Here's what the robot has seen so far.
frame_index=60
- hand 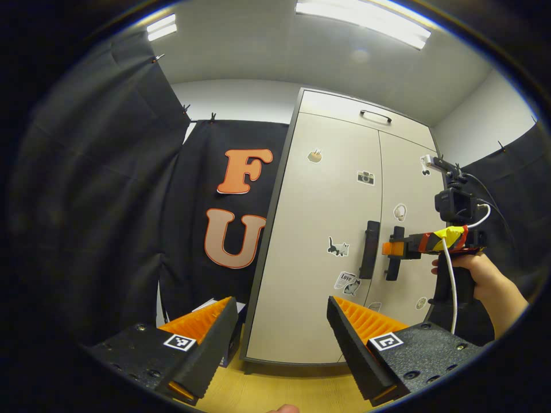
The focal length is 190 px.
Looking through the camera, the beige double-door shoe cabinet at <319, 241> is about 39 centimetres away.
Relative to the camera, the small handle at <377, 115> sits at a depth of 48 centimetres.
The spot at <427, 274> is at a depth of 34 centimetres.
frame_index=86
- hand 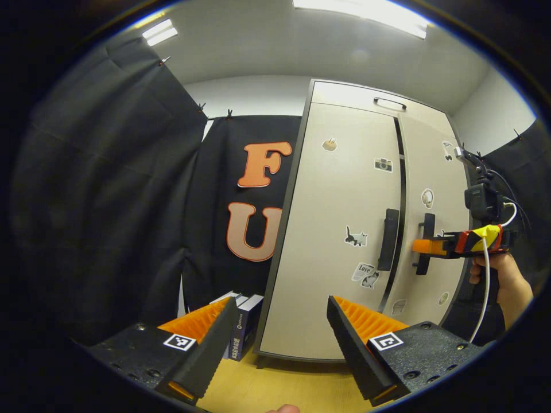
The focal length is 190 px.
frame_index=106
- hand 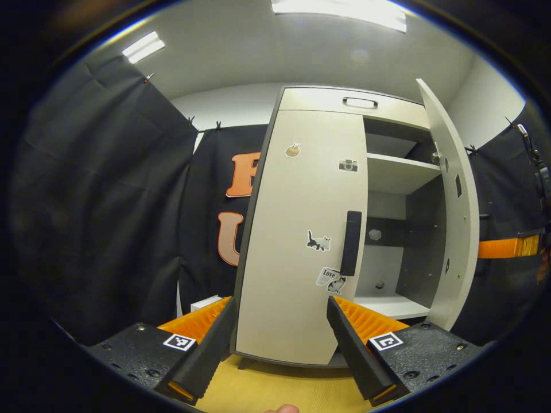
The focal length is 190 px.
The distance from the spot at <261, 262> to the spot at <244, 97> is 222 centimetres.
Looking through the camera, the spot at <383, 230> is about 69 centimetres away.
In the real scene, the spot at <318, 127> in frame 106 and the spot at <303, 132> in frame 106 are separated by 5 centimetres, point to point.
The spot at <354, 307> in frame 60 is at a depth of 11 centimetres.
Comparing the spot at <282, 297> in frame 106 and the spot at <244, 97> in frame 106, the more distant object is the spot at <244, 97> in frame 106.
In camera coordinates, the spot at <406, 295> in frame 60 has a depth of 33 centimetres.
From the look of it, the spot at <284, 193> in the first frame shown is 41 centimetres from the camera.
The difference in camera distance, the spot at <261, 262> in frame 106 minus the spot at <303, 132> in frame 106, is -7 centimetres.
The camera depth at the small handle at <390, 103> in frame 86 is 42 centimetres.
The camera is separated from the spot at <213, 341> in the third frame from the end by 8 centimetres.
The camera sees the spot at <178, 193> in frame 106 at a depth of 105 centimetres.
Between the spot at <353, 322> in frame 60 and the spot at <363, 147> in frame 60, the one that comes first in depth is the spot at <353, 322> in frame 60.
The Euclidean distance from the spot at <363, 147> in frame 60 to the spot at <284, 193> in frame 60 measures 27 centimetres.
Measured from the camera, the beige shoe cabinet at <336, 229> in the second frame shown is 37 centimetres away.
